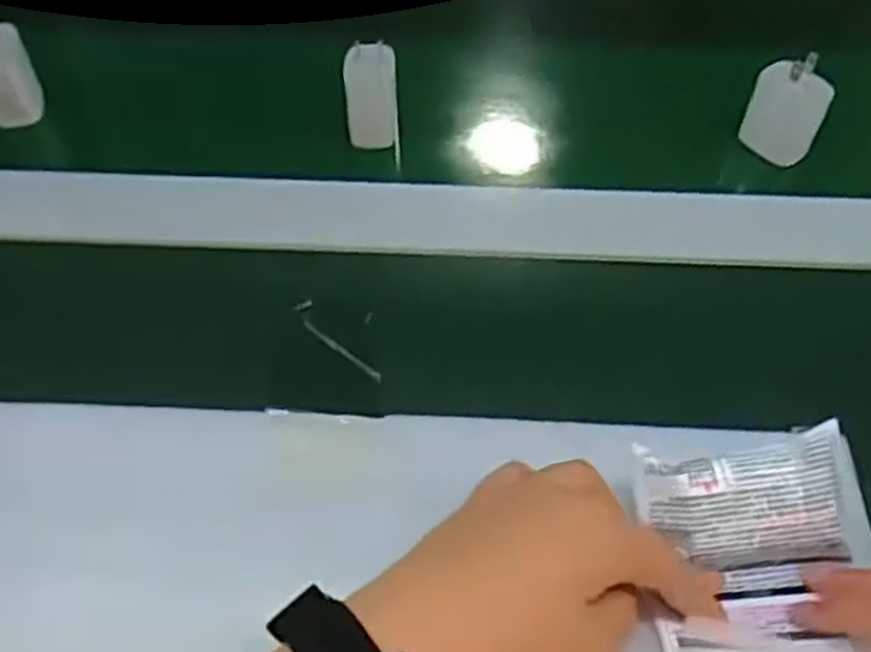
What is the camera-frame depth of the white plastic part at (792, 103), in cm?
52.4
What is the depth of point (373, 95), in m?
0.53
